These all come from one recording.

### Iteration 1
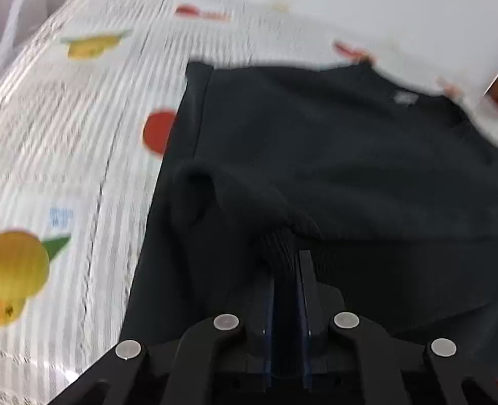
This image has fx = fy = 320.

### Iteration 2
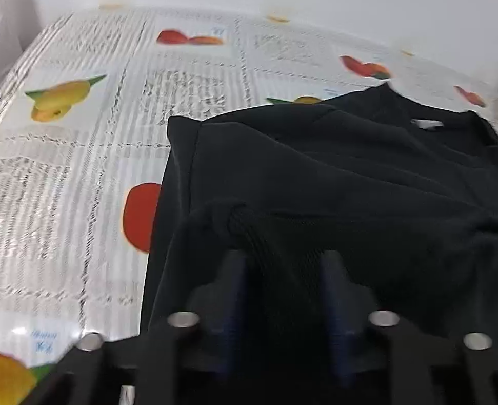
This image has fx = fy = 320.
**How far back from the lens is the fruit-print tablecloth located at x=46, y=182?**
roughly 202 millimetres

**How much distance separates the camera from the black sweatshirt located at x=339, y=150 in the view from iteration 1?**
roughly 253 millimetres

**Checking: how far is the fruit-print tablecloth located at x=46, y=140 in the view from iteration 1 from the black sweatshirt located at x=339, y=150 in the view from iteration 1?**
roughly 241 millimetres

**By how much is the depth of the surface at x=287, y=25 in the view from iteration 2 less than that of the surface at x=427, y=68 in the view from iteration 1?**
105 millimetres

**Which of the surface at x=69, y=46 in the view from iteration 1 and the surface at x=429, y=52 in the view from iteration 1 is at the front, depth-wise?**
the surface at x=69, y=46 in the view from iteration 1

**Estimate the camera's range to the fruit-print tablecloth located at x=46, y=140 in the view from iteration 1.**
roughly 211 millimetres

